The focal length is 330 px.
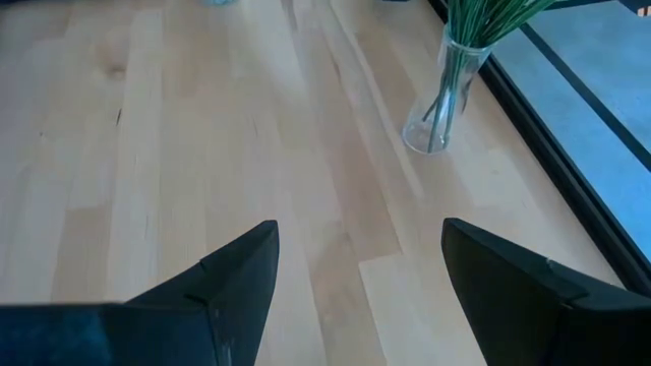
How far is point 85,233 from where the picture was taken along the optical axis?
1.082 ft

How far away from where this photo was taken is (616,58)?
1819 millimetres

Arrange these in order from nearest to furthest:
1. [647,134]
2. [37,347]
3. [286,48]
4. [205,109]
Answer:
[37,347]
[205,109]
[286,48]
[647,134]

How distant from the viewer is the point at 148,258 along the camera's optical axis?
317mm

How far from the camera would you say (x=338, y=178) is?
1.204 ft

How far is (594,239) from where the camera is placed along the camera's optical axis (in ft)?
1.088

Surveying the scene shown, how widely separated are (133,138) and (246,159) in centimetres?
14.2

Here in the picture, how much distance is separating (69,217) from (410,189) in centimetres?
36.1

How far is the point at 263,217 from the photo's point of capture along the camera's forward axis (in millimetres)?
342

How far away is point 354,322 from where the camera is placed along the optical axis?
291 mm

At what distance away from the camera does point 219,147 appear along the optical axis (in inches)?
15.22

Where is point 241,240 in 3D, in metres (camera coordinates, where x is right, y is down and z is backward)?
(-0.022, 0.016, -0.087)

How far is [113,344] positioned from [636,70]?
2.513 m

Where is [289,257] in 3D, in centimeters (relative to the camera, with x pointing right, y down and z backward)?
(-3.4, 7.4, -32.0)

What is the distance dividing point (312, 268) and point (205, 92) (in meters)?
0.276

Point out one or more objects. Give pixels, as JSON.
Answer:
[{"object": "glass vase", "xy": [442, 102]}]

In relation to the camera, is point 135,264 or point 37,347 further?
point 135,264

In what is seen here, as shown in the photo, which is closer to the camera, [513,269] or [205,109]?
[513,269]
